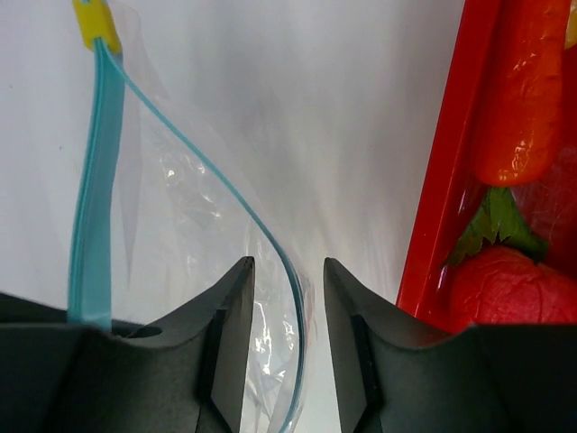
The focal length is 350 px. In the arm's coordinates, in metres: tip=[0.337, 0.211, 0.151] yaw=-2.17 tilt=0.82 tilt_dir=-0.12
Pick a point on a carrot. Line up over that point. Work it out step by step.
Carrot: pixel (517, 119)
Going straight down, the gripper lands at: (369, 218)
Gap right in the image ≈ 0.089 m
Gap up in the image ≈ 0.065 m
Image right, in the arm's axes = (cos(yaw), sin(yaw)) = (cos(-2.17), sin(-2.17)) = (-0.564, -0.826)
Image up, in the arm's axes = (-sin(yaw), cos(yaw)) = (0.826, -0.564)
Move = gap right × image right + gap up × image up = 0.089 × (-0.564, -0.826) + 0.065 × (0.826, -0.564) = (0.003, -0.110) m
Target = tip + move = (0.337, 0.211) + (0.003, -0.110) = (0.340, 0.101) m
Length of the move = √(0.003² + (-0.110)²) = 0.110 m
Lined up before the move (within 0.02 m)? 0.110 ≥ 0.02, so no
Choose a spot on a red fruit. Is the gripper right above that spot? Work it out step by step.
Red fruit: pixel (499, 288)
Going straight down, the gripper lands at: (369, 218)
Gap right in the image ≈ 0.086 m
Gap up in the image ≈ -0.023 m
Image right, in the arm's axes = (cos(yaw), sin(yaw)) = (cos(-2.17), sin(-2.17)) = (-0.564, -0.826)
Image up, in the arm's axes = (-sin(yaw), cos(yaw)) = (0.826, -0.564)
Move = gap right × image right + gap up × image up = 0.086 × (-0.564, -0.826) + (-0.023) × (0.826, -0.564) = (-0.068, -0.058) m
Target = tip + move = (0.337, 0.211) + (-0.068, -0.058) = (0.269, 0.153) m
Length of the move = √((-0.068)² + (-0.058)²) = 0.089 m
Lined up (within 0.02 m)? 0.089 ≥ 0.02, so no
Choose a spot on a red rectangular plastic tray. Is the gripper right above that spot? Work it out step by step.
Red rectangular plastic tray: pixel (452, 196)
Going straight down, the gripper lands at: (369, 218)
Gap right in the image ≈ 0.060 m
Gap up in the image ≈ 0.026 m
Image right, in the arm's axes = (cos(yaw), sin(yaw)) = (cos(-2.17), sin(-2.17)) = (-0.564, -0.826)
Image up, in the arm's axes = (-sin(yaw), cos(yaw)) = (0.826, -0.564)
Move = gap right × image right + gap up × image up = 0.060 × (-0.564, -0.826) + 0.026 × (0.826, -0.564) = (-0.012, -0.064) m
Target = tip + move = (0.337, 0.211) + (-0.012, -0.064) = (0.325, 0.147) m
Length of the move = √((-0.012)² + (-0.064)²) = 0.065 m
Lined up (within 0.02 m)? 0.065 ≥ 0.02, so no
